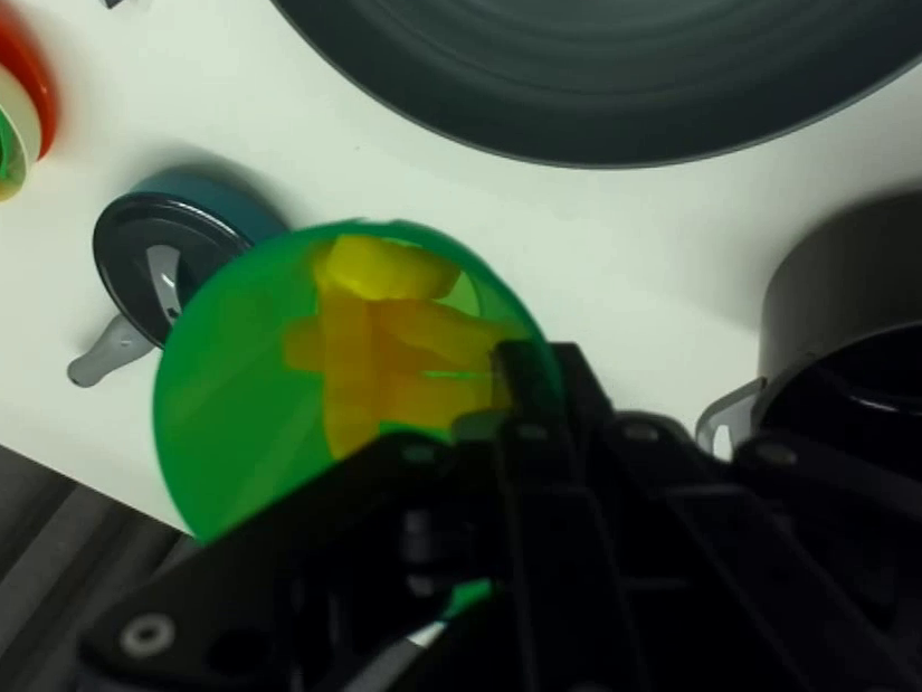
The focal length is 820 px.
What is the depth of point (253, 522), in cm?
10.5
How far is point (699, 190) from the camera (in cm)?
30.7
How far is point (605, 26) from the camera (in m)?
0.274
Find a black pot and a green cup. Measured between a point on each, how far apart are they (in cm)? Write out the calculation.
Black pot: pixel (895, 267), depth ~ 25.4 cm
Green cup: pixel (246, 411), depth ~ 17.8 cm
Gap across the image ~ 19.1 cm
Depth gap = 25.4 - 17.8 = 7.6 cm
Distance = sqrt(gap across the image**2 + depth gap**2) = sqrt(19.1**2 + 7.6**2) = 20.6 cm
